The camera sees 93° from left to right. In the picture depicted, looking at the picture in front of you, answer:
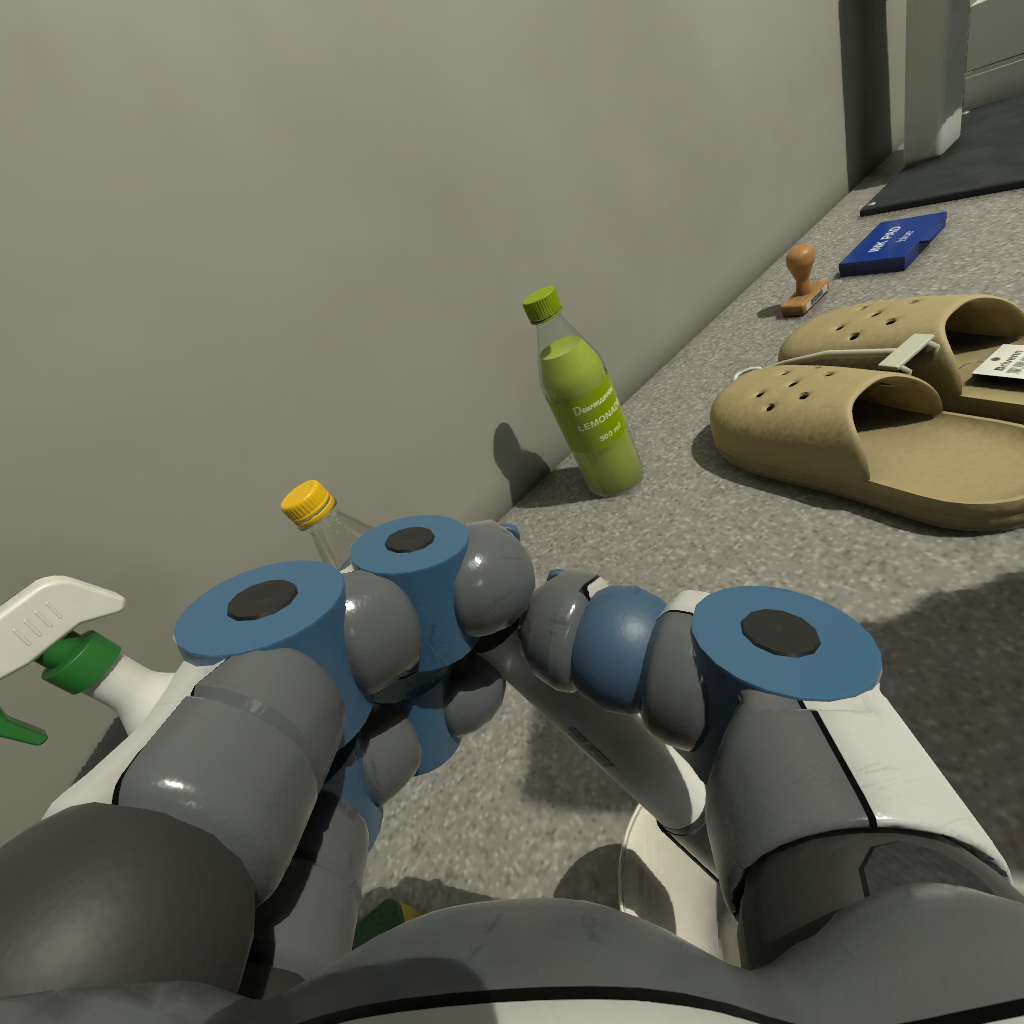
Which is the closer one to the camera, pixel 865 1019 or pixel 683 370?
pixel 865 1019

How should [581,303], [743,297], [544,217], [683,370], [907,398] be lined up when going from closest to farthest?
[907,398], [544,217], [581,303], [683,370], [743,297]

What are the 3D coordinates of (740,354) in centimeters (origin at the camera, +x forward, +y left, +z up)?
(61.0, -29.0, 20.0)

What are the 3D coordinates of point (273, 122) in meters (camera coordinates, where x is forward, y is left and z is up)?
(0.365, 0.181, 0.295)

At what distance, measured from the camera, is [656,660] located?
0.08 meters

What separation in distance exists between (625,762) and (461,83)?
550 mm

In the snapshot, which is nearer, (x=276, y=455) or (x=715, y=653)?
(x=715, y=653)

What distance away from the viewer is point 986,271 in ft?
1.68

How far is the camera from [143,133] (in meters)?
0.33

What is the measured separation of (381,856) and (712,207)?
0.81 metres

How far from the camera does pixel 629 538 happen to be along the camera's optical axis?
0.47 meters

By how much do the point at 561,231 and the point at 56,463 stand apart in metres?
0.51

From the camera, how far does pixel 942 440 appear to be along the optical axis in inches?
14.35

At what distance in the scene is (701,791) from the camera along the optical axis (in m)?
0.13

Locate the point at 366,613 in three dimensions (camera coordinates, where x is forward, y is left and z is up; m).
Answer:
(0.073, 0.022, -0.015)

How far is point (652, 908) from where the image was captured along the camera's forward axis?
7.52 inches

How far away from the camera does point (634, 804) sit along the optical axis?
0.30 meters

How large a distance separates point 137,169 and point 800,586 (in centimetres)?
55.2

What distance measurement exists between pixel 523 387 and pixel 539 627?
496mm

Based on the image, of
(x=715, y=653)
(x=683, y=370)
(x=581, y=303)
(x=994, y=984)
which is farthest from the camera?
(x=683, y=370)

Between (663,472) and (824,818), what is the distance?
487 millimetres

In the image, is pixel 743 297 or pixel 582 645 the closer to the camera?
pixel 582 645

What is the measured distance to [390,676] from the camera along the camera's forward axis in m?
0.08
